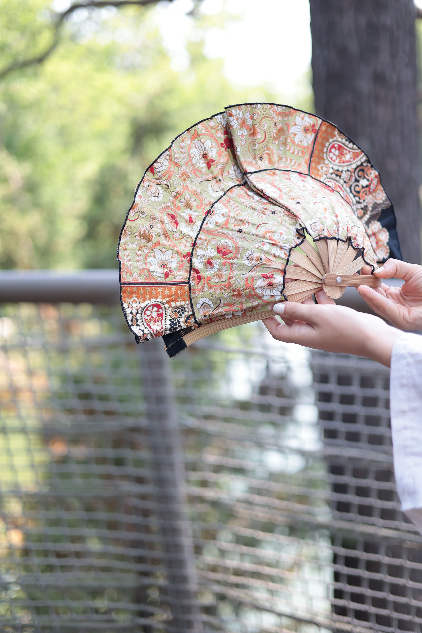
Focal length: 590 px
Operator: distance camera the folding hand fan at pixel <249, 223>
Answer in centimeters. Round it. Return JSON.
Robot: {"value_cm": 69}
